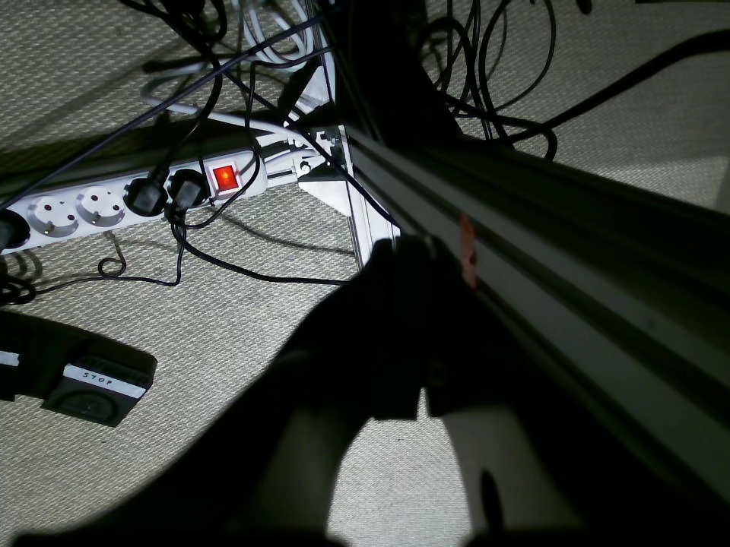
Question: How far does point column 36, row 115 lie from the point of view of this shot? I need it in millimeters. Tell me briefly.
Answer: It's roughly 493 mm from the lens.

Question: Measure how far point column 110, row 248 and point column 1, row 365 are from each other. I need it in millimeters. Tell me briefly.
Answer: I'd say 193 mm.

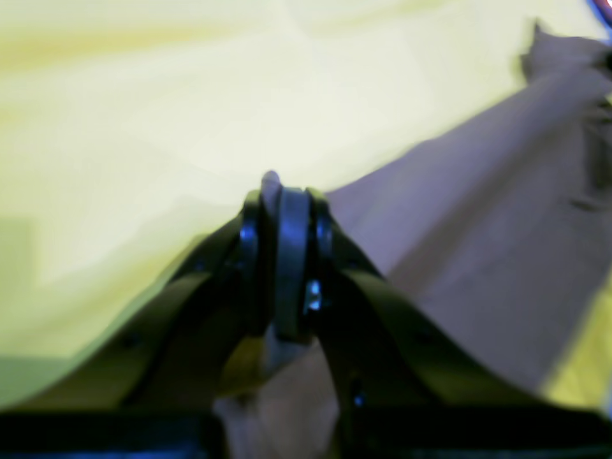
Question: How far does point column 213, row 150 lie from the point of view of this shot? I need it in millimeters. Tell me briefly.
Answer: It's roughly 171 mm from the lens.

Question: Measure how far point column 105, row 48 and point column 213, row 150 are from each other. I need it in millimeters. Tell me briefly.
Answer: I'd say 69 mm.

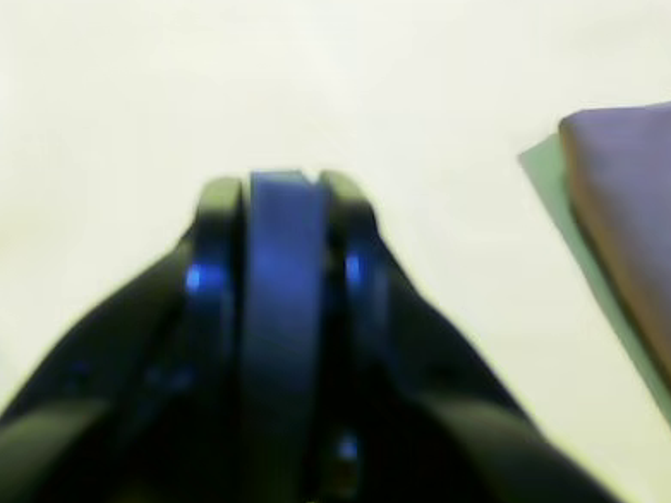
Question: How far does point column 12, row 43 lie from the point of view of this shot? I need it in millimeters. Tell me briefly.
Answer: It's roughly 221 mm from the lens.

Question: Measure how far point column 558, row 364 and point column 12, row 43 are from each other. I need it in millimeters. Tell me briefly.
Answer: I'd say 174 mm.

